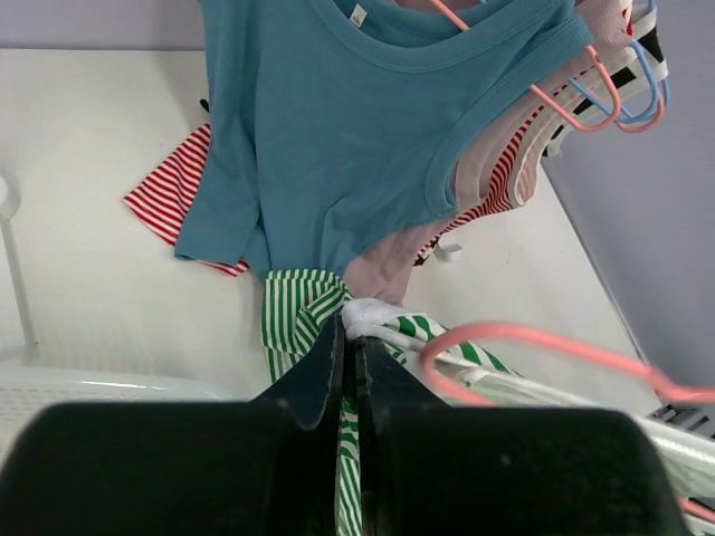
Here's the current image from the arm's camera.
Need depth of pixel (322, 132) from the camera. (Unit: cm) About 44.8 centimeters.
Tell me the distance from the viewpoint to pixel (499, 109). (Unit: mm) About 336 millimeters.
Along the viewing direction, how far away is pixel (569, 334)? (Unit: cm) About 67.8 centimeters.
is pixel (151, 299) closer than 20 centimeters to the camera No.
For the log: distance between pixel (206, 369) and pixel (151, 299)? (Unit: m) About 0.096 meters.
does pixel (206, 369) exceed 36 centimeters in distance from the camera Yes.
